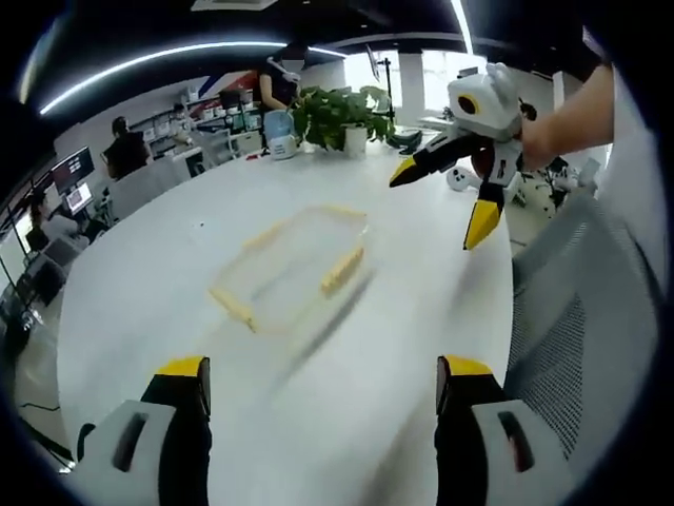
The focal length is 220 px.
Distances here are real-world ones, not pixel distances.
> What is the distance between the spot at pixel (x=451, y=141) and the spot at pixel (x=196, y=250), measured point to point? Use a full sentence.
As the crow flies, the spot at pixel (x=451, y=141) to the spot at pixel (x=196, y=250) is 17.9 inches.
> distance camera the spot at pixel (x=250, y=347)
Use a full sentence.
Relative to the camera, the spot at pixel (x=250, y=347) sits at a depth of 8.3 inches.
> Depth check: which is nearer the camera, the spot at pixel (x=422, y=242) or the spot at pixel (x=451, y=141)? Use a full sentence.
The spot at pixel (x=422, y=242) and the spot at pixel (x=451, y=141) differ in depth, and the closer of them is the spot at pixel (x=451, y=141).
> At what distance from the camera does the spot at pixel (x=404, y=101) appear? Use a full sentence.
The camera is separated from the spot at pixel (x=404, y=101) by 174.9 inches.
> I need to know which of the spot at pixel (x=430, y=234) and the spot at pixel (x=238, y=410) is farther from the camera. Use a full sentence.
Comparing how far the spot at pixel (x=430, y=234) and the spot at pixel (x=238, y=410) are from the camera, the farther is the spot at pixel (x=430, y=234).
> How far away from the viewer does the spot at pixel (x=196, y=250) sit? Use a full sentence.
The spot at pixel (x=196, y=250) sits 14.6 inches from the camera.
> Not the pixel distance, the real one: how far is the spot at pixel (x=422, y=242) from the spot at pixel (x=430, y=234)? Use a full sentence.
The vector from the spot at pixel (x=422, y=242) to the spot at pixel (x=430, y=234) has a length of 1.2 inches.
